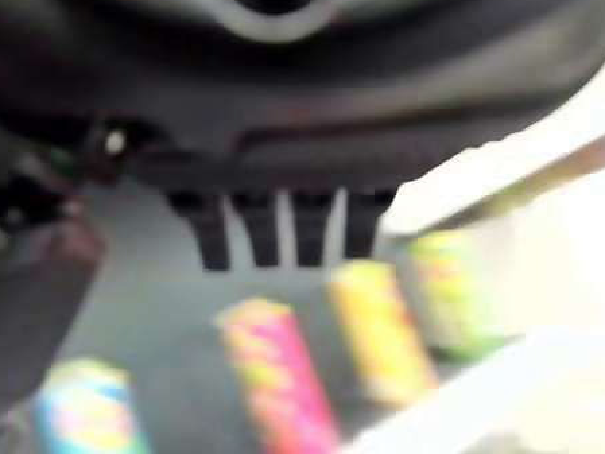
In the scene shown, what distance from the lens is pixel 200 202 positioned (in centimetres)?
10.7

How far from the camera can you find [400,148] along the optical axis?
0.063 m

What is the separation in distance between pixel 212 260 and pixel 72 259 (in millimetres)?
65

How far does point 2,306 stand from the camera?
0.085 meters

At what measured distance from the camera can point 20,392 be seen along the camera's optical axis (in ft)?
0.293

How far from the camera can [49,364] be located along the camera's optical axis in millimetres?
93

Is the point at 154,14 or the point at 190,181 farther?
the point at 190,181

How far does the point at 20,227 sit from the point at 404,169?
0.205 ft

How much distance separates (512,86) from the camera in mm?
51

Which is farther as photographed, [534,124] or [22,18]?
[534,124]

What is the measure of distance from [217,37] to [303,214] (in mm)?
71

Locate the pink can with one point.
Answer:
[276, 381]

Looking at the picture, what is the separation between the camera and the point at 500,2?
0.137 feet

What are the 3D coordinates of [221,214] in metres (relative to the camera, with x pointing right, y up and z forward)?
(-0.023, 0.003, 0.116)

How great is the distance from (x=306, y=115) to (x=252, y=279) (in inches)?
19.83

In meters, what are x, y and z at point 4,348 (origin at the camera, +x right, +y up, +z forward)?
(-0.054, -0.022, 0.072)

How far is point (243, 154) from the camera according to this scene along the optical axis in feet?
0.200
